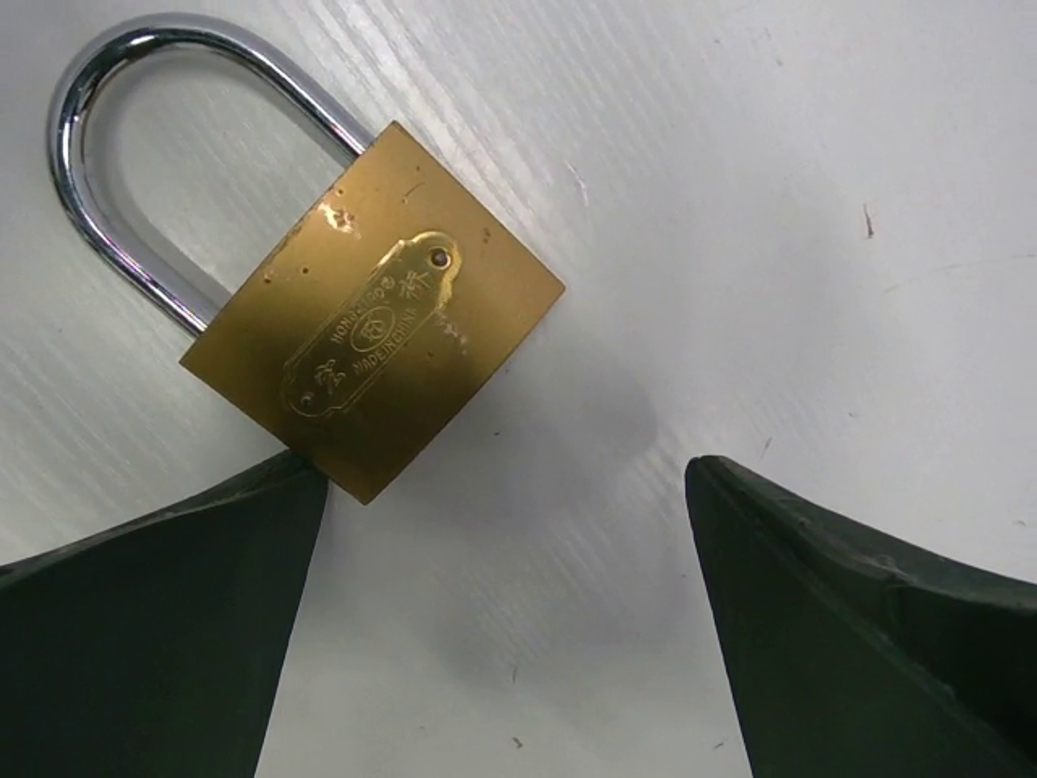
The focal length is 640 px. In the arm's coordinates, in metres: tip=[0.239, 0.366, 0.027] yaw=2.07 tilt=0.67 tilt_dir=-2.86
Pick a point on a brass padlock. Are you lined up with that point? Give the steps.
Brass padlock: at (397, 295)
Going straight down, the gripper lands at: (498, 451)
Error right in the picture: about -0.023 m
Error up in the picture: about 0.040 m
Picture right, in the arm's axes = (cos(yaw), sin(yaw)) = (cos(2.07), sin(2.07)) = (-0.479, 0.878)
Picture up, in the arm's axes = (-sin(yaw), cos(yaw)) = (-0.878, -0.479)
Move = error right * picture right + error up * picture up = -0.023 * (-0.479, 0.878) + 0.040 * (-0.878, -0.479) = (-0.024, -0.039) m
Goal = tip + move = (0.239, 0.366) + (-0.024, -0.039) = (0.215, 0.327) m
Length of the move = sqrt((-0.024)^2 + (-0.039)^2) = 0.046 m
Lined up (within 0.02 m)? 0.046 >= 0.02, so no
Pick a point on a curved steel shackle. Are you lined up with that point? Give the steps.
Curved steel shackle: at (146, 36)
Going straight down, the gripper lands at: (498, 451)
Error right in the picture: about -0.070 m
Error up in the picture: about 0.089 m
Picture right, in the arm's axes = (cos(yaw), sin(yaw)) = (cos(2.07), sin(2.07)) = (-0.479, 0.878)
Picture up, in the arm's axes = (-sin(yaw), cos(yaw)) = (-0.878, -0.479)
Move = error right * picture right + error up * picture up = -0.070 * (-0.479, 0.878) + 0.089 * (-0.878, -0.479) = (-0.045, -0.104) m
Goal = tip + move = (0.239, 0.366) + (-0.045, -0.104) = (0.194, 0.262) m
Length of the move = sqrt((-0.045)^2 + (-0.104)^2) = 0.113 m
Lined up (within 0.02 m)? 0.113 >= 0.02, so no
